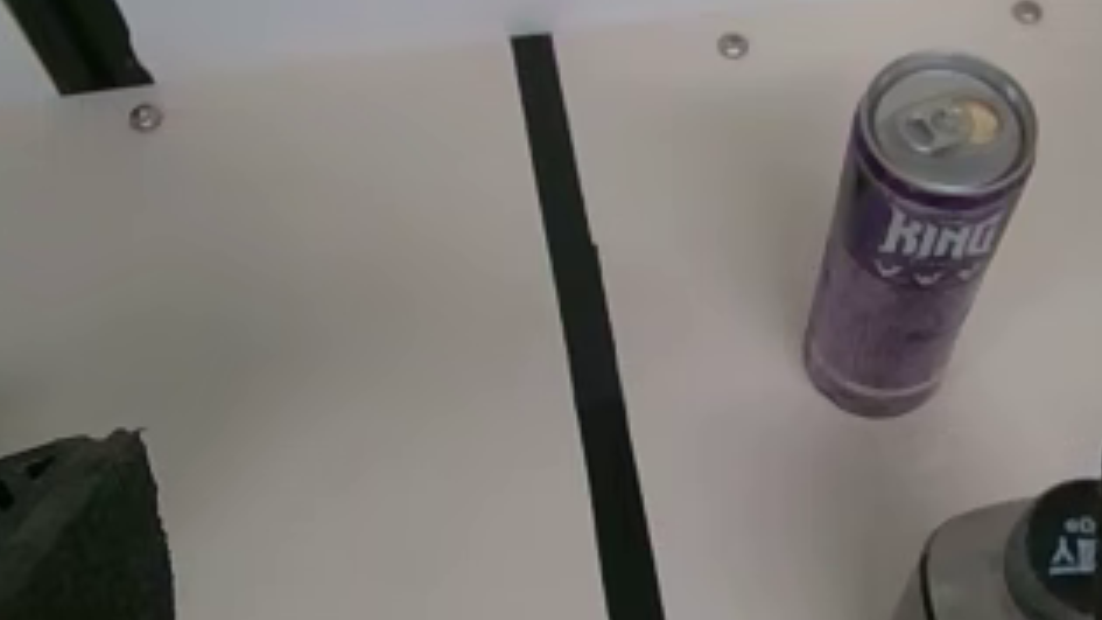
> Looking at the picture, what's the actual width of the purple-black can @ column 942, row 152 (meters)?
0.050 m
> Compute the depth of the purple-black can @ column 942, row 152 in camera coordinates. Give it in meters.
0.413 m
